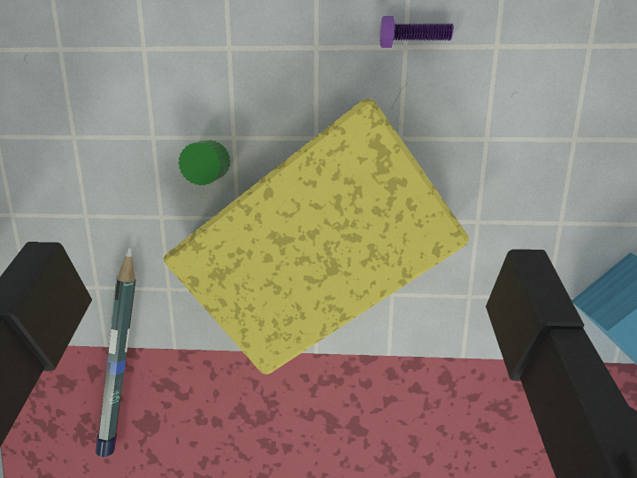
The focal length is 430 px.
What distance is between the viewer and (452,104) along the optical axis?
0.558 feet

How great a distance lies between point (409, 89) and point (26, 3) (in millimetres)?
154

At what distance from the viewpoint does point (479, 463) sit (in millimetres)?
218

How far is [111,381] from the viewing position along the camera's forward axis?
20.5 centimetres

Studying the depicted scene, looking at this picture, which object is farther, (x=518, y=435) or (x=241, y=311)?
(x=518, y=435)

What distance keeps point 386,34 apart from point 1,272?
0.658 feet

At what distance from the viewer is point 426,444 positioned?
21.7 centimetres

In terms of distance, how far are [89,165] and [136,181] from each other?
0.069ft

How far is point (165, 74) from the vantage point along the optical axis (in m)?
0.173

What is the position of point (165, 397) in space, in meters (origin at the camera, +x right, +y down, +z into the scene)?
(-0.077, 0.080, 0.218)

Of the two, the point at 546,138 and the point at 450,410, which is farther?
the point at 450,410

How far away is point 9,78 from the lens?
0.580 feet

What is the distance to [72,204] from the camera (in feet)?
0.625

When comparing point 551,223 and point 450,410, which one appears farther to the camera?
point 450,410

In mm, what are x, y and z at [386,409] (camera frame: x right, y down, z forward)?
(33, 84, 212)

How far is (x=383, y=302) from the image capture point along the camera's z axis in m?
0.195

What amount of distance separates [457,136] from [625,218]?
78 mm
